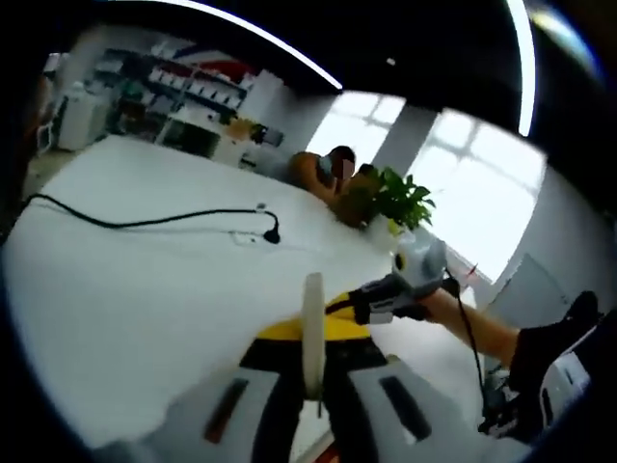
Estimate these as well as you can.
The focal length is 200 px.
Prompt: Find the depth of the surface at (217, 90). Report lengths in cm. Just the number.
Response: 321.2

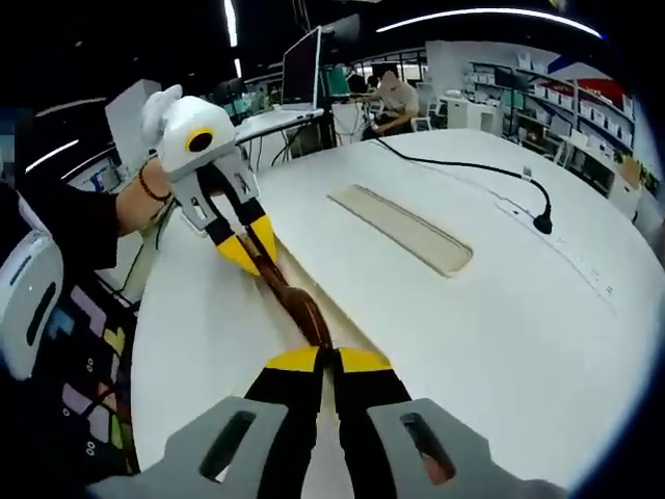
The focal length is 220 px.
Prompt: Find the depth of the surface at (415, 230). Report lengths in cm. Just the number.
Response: 26.1

